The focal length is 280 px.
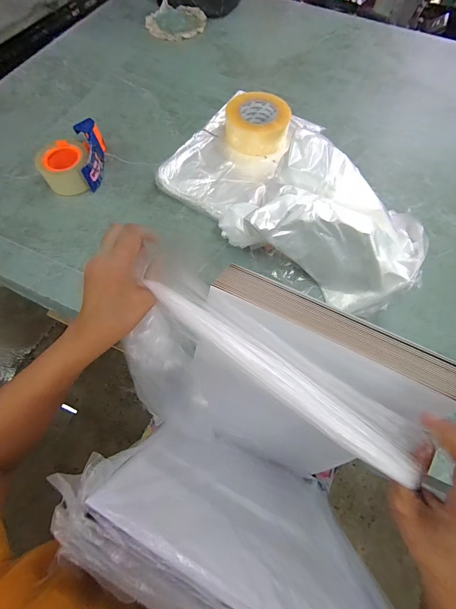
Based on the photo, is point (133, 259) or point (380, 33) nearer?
point (133, 259)

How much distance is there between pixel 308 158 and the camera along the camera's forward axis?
43.7 cm

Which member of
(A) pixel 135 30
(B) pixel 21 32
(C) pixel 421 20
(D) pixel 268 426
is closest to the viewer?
(D) pixel 268 426

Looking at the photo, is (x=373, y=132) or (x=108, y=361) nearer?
(x=108, y=361)

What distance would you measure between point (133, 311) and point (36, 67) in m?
0.927

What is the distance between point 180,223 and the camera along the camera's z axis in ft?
1.818

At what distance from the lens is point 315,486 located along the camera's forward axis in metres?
0.473

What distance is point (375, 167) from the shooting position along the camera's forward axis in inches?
24.86

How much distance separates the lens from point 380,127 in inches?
27.28

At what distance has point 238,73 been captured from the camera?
76.3 cm

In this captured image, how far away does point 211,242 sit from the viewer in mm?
538

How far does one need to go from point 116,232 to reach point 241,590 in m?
0.290

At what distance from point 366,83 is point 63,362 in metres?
1.001

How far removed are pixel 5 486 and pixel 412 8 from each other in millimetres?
2386

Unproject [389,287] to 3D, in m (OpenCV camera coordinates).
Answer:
(0.245, -0.025, 0.420)

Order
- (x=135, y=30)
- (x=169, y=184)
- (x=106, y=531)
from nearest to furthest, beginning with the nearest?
1. (x=106, y=531)
2. (x=169, y=184)
3. (x=135, y=30)

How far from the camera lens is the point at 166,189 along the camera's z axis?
0.557m

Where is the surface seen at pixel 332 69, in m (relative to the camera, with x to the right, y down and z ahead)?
(0.298, -0.666, 0.788)

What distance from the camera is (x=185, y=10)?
88.2 centimetres

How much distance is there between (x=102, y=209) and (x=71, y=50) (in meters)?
0.619

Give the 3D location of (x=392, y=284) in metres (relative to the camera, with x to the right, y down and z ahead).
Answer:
(0.247, -0.029, 0.417)

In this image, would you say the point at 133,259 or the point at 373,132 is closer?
the point at 133,259

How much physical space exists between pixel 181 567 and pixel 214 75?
38.62 inches
